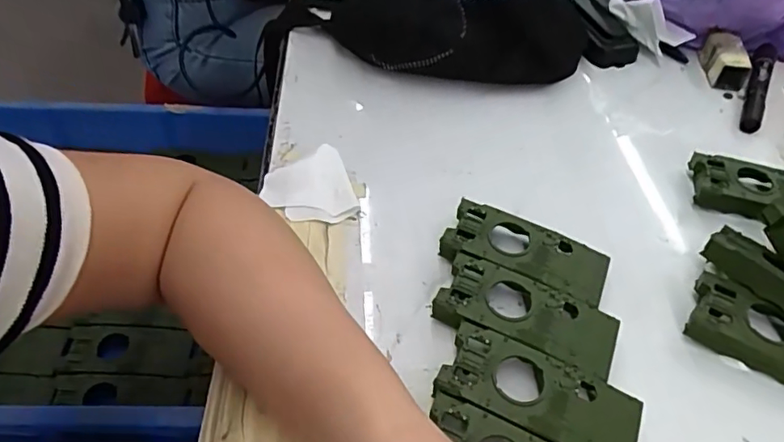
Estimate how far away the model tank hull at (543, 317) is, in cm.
33.1
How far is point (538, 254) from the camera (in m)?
0.354
